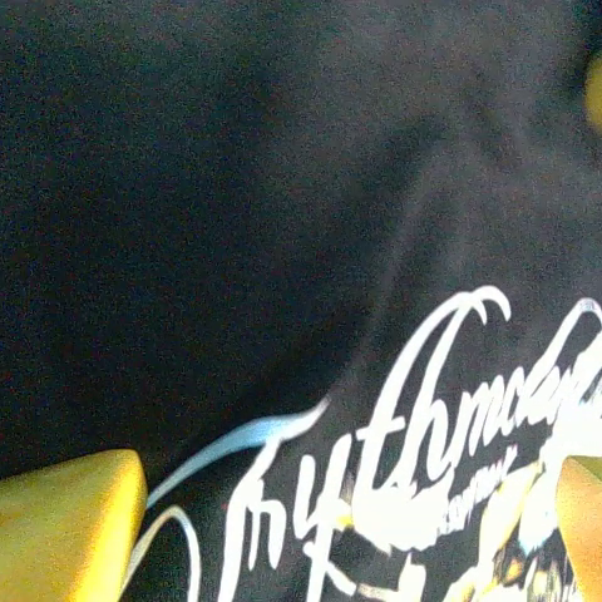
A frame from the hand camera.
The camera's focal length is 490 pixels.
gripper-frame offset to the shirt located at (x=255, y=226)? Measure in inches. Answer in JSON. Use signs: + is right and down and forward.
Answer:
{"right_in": -0.8, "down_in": -1.6, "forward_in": 1.1}
